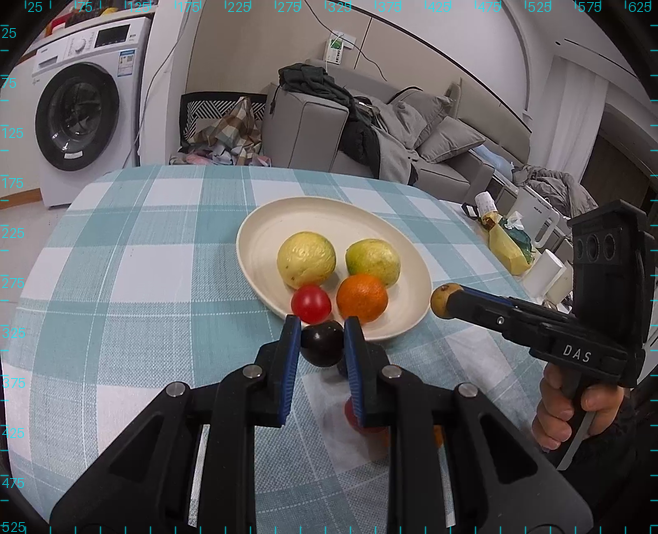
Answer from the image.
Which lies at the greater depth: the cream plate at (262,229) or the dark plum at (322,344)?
the cream plate
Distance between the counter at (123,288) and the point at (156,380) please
9.1cm
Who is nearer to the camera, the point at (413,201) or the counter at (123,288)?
the counter at (123,288)
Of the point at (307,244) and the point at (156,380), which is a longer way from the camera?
the point at (307,244)
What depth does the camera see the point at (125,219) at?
22.5cm
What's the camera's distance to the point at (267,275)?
22.1cm
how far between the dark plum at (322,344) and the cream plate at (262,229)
16.9cm
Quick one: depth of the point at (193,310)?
17.8cm
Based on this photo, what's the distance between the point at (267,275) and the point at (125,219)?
18.9cm
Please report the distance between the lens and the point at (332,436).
13.5cm
